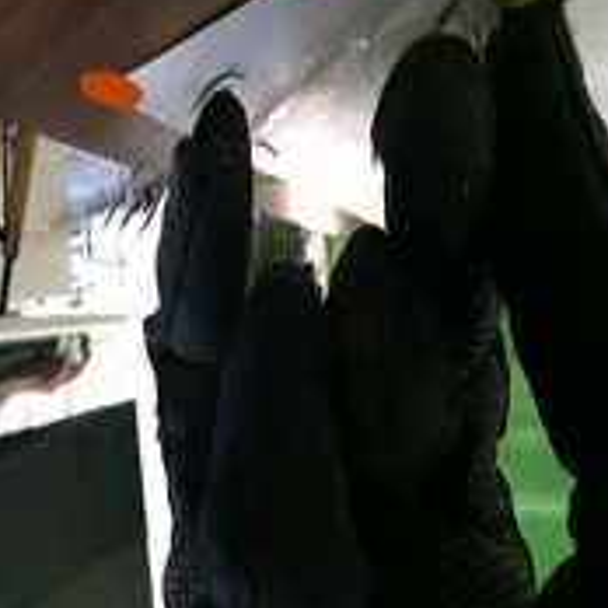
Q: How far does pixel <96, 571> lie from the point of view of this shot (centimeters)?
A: Around 67.9 centimeters
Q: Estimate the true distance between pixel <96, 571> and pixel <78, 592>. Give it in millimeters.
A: Around 28 millimeters
